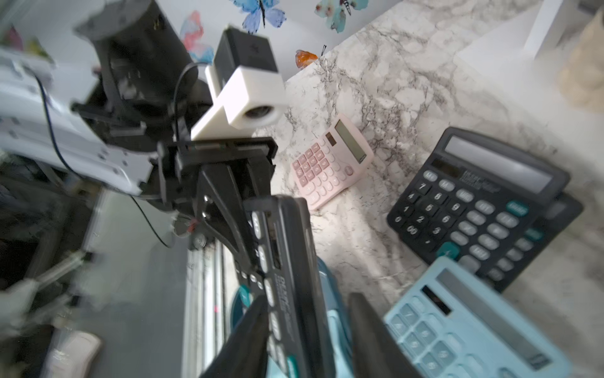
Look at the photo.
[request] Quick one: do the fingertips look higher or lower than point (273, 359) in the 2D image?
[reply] Higher.
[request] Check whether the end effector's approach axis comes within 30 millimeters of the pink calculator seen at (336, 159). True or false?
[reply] False.
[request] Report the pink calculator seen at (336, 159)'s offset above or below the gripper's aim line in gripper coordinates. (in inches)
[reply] 1.5 down
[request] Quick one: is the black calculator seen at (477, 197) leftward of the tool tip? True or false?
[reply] False.
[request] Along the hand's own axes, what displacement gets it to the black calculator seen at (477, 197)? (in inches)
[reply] 7.7 right, then 1.1 down, then 5.9 forward
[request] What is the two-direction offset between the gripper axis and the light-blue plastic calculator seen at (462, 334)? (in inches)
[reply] 6.5 right, then 5.5 down
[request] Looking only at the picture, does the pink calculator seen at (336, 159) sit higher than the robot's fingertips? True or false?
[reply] True.
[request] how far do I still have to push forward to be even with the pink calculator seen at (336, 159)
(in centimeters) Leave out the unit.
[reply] 29.8
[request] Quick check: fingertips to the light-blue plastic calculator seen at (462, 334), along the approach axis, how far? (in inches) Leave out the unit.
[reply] 2.9
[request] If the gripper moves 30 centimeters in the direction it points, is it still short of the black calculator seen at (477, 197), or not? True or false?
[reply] False.
